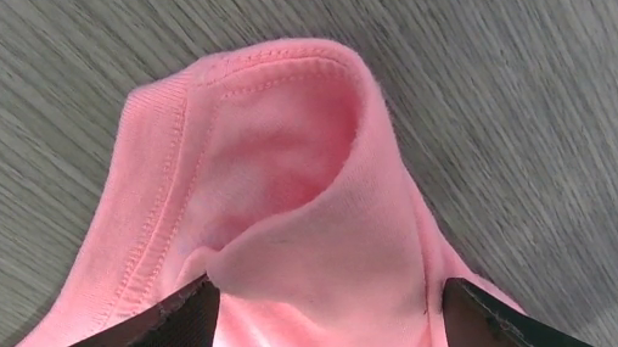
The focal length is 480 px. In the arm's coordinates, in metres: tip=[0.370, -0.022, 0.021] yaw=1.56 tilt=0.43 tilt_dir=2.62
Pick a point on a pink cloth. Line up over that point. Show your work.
Pink cloth: at (260, 177)
Where the gripper would land: (333, 286)
Error right in the image ≈ -0.018 m
Error up in the image ≈ 0.035 m
Image right, in the arm's axes = (cos(yaw), sin(yaw)) = (cos(1.56), sin(1.56)) = (0.011, 1.000)
Image up, in the arm's axes = (-sin(yaw), cos(yaw)) = (-1.000, 0.011)
Move = error right × image right + error up × image up = -0.018 × (0.011, 1.000) + 0.035 × (-1.000, 0.011) = (-0.035, -0.018) m
Goal = tip + move = (0.370, -0.022) + (-0.035, -0.018) = (0.335, -0.040) m
Distance to move = √((-0.035)² + (-0.018)²) = 0.039 m
Already lined up (within 0.02 m)? 0.039 ≥ 0.02, so no
